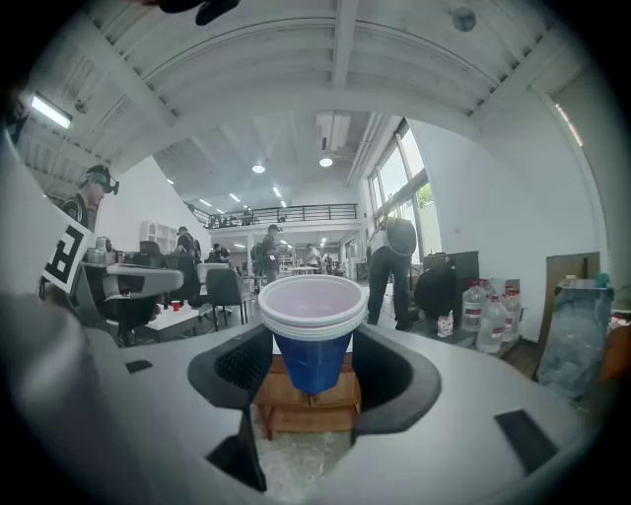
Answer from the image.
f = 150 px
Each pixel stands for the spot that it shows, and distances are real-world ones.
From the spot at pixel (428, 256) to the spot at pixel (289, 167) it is 6.37 metres.
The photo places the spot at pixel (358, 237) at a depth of 6.59 metres.
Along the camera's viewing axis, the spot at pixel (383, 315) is 2.04 metres out.
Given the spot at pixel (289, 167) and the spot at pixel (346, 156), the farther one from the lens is the spot at pixel (289, 167).
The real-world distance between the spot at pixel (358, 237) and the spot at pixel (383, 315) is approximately 4.91 metres.
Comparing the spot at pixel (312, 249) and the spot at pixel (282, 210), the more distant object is the spot at pixel (282, 210).
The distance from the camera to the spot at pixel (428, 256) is 1.74 metres.
